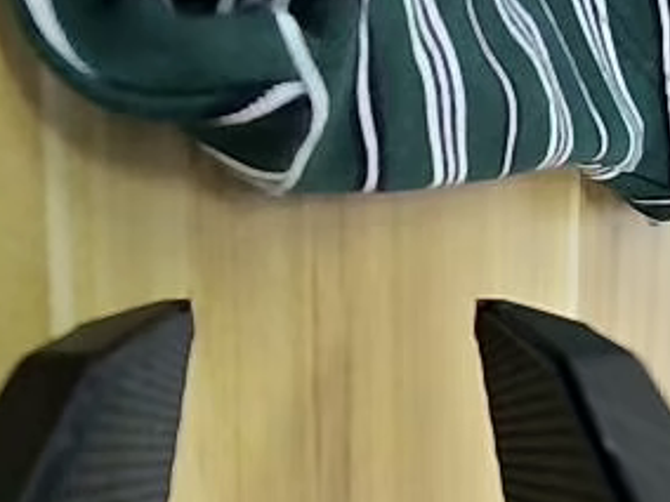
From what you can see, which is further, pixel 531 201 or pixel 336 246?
pixel 531 201

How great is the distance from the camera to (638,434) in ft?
0.22

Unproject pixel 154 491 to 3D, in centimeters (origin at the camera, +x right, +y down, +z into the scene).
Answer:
(-2.2, 3.0, 8.6)

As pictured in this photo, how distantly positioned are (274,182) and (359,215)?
39mm

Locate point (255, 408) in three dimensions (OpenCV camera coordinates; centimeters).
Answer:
(-1.5, 3.1, 13.8)

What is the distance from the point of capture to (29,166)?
97 millimetres

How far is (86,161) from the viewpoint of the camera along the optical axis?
10.3 cm

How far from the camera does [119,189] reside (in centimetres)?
10.8

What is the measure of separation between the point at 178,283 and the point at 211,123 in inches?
1.14

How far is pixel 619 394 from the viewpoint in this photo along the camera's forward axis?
7.2 cm

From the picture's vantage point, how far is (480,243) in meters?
0.20

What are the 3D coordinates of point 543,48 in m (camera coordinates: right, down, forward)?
(0.057, -0.056, 0.207)

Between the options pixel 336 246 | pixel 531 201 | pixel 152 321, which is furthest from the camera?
pixel 531 201

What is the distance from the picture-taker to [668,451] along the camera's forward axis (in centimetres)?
6.8

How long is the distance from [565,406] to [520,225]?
15.4 cm

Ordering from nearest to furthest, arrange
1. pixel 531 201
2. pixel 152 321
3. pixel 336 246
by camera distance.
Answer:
pixel 152 321
pixel 336 246
pixel 531 201

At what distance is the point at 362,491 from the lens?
0.556 ft

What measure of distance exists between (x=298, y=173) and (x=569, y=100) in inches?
4.93

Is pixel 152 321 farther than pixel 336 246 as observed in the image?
No

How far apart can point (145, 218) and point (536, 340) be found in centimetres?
6.3

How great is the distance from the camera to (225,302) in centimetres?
12.9

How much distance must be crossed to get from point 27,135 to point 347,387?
0.305 feet
